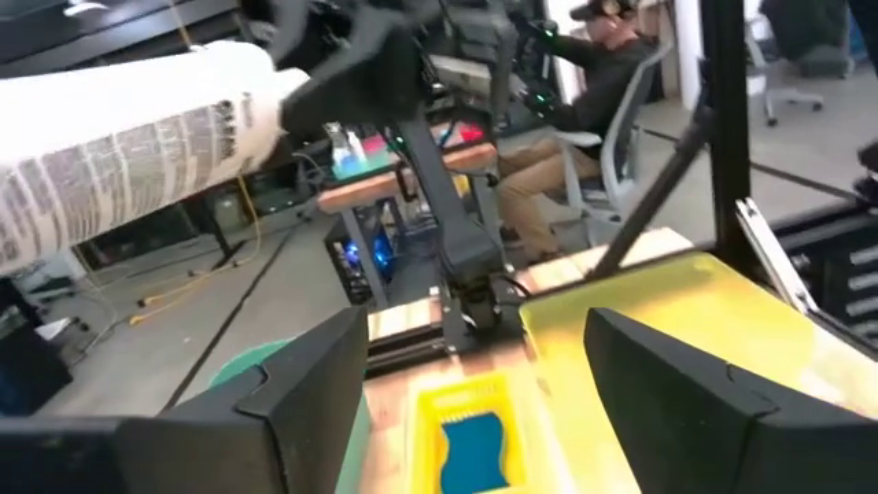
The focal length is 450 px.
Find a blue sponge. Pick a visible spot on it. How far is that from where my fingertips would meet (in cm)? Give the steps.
Where the fingertips would meet: at (482, 329), depth ≈ 11.0 cm
Blue sponge: at (473, 461), depth ≈ 45.2 cm
Ahead = object depth - fingertip depth = 45.2 - 11.0 = 34.2 cm
Right of the fingertips ≈ 2.3 cm
Down from the fingertips ≈ 19.6 cm
Distance = √(ahead² + right² + down²) = √(34.2² + 2.3² + 19.6²) = 39.5 cm
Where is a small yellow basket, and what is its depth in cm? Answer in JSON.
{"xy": [468, 398], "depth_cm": 50.8}
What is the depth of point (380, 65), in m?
0.232
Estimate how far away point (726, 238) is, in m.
0.609
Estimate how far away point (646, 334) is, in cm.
8.8
